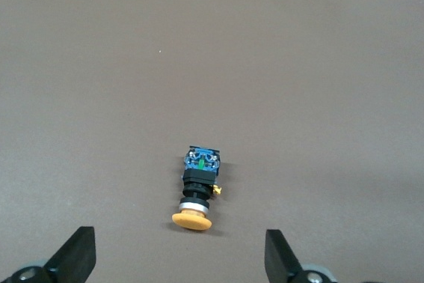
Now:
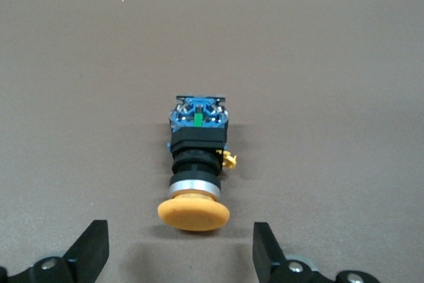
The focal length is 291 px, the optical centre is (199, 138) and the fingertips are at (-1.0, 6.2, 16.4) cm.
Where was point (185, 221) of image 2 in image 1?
[186, 224]
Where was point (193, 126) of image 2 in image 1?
[197, 169]
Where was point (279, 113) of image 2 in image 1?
[255, 158]
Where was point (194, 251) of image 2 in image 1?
[190, 240]
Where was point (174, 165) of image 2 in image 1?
[184, 190]
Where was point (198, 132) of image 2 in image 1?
[200, 173]
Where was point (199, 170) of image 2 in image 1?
[197, 197]
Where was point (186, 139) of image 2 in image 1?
[192, 177]
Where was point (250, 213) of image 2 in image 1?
[226, 222]
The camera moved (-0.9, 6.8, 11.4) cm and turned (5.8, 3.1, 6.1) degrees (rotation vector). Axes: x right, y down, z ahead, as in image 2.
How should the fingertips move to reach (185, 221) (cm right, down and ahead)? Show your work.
Same point in image 1: (186, 224)
Lens distortion: small
Without the rotation = (186, 224) rotated by (-5.8, -3.1, -6.1) degrees = (181, 259)
Disparity in y = 259 - 221 = 38 px
Pixels from centre = 259 - 138 = 121 px
Depth = (focal length × move down - pixels from centre × move ahead) / disparity = (291 × 6.8 - 121 × 11.4) / 38 = (1978.8 - 1379.4) / 38 = 599.4 / 38 = 15.8 cm
Right of the camera = (x - centre x) × depth / focal length = (185 - 199) × 15.8 / 291 = -0.8 cm
Down from the camera = (y - centre y) × depth / focal length = (221 - 138) × 15.8 / 291 = 4.5 cm
Offset = (right, down, depth) - fingertips = (-0.8, 4.5, 15.8) - (-1.0, 6.2, 16.4) = (0.2, -1.7, -0.6) cm
Would the fingertips close on that exact spot? maybe
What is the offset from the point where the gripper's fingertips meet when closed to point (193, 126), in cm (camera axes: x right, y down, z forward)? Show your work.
Same point in image 1: (197, 169)
Lens distortion: small
Without the rotation = (197, 169) rotated by (-5.8, -3.1, -6.1) degrees = (186, 200)
Disparity in y = 200 - 126 = 74 px
Pixels from centre = 200 - 138 = 62 px
Depth = (focal length × move down - pixels from centre × move ahead) / disparity = (291 × 6.8 - 62 × 11.4) / 74 = (1978.8 - 706.8) / 74 = 1272 / 74 = 17.2 cm
Right of the camera = (x - centre x) × depth / focal length = (193 - 199) × 17.2 / 291 = -0.4 cm
Down from the camera = (y - centre y) × depth / focal length = (126 - 138) × 17.2 / 291 = -0.7 cm
Offset = (right, down, depth) - fingertips = (-0.4, -0.7, 17.2) - (-1.0, 6.2, 16.4) = (0.6, -6.9, 0.8) cm
Would the fingertips close on that exact spot? no
